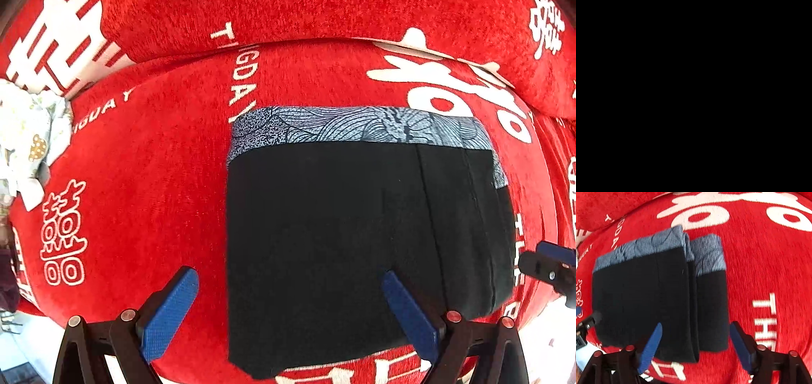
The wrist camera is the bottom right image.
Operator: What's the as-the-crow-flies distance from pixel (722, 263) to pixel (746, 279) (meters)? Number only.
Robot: 0.057
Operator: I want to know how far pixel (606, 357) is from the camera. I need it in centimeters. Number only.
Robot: 6.2
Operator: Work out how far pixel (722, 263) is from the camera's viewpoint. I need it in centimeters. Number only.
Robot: 15.7
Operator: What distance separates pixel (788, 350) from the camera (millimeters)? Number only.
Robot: 147
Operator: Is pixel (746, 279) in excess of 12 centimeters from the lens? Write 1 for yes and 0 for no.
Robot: 1
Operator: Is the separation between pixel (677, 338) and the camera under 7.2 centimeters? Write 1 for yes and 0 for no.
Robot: 0
